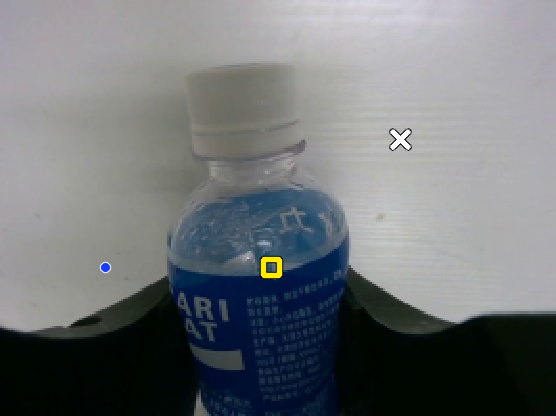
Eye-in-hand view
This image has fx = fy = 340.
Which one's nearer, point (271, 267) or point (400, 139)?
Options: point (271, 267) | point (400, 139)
point (271, 267)
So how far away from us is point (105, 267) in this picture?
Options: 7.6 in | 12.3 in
7.6 in
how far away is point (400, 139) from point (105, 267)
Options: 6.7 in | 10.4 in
6.7 in
